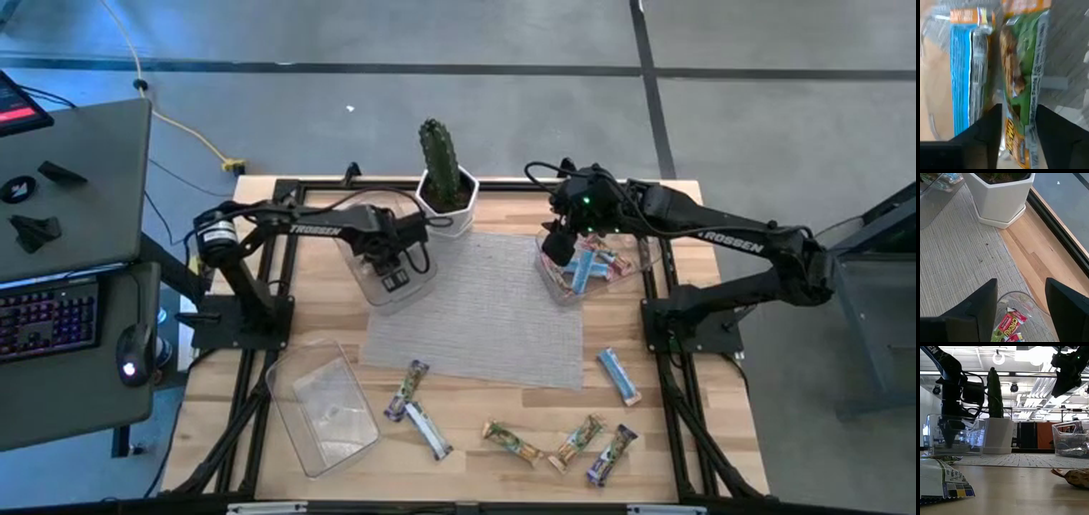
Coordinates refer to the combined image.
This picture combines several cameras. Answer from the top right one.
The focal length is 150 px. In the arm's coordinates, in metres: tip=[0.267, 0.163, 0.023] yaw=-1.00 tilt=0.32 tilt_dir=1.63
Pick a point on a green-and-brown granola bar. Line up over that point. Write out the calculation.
Green-and-brown granola bar: at (1020, 65)
Where the gripper would land: (1021, 112)
Offset right in the image ≈ 0.001 m
Offset up in the image ≈ 0.034 m
Image right, in the arm's axes = (cos(yaw), sin(yaw)) = (cos(-1.00), sin(-1.00)) = (0.540, -0.841)
Image up, in the arm's axes = (-sin(yaw), cos(yaw)) = (0.841, 0.540)
Move = offset right · image right + offset up · image up = 0.001 · (0.540, -0.841) + 0.034 · (0.841, 0.540) = (0.029, 0.018) m
Goal = tip + move = (0.267, 0.163) + (0.029, 0.018) = (0.296, 0.181) m
Distance to move = √(0.029² + 0.018²) = 0.034 m
Lined up to begin with (within 0.02 m)? 0.034 ≥ 0.02, so no
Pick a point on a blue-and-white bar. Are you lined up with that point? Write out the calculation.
Blue-and-white bar: at (962, 70)
Where the gripper would land: (1021, 112)
Offset right in the image ≈ -0.048 m
Offset up in the image ≈ 0.029 m
Image right, in the arm's axes = (cos(yaw), sin(yaw)) = (cos(-1.00), sin(-1.00)) = (0.540, -0.841)
Image up, in the arm's axes = (-sin(yaw), cos(yaw)) = (0.841, 0.540)
Move = offset right · image right + offset up · image up = -0.048 · (0.540, -0.841) + 0.029 · (0.841, 0.540) = (-0.002, 0.056) m
Goal = tip + move = (0.267, 0.163) + (-0.002, 0.056) = (0.265, 0.219) m
Distance to move = √((-0.002)² + 0.056²) = 0.056 m
Lined up (within 0.02 m)? 0.056 ≥ 0.02, so no
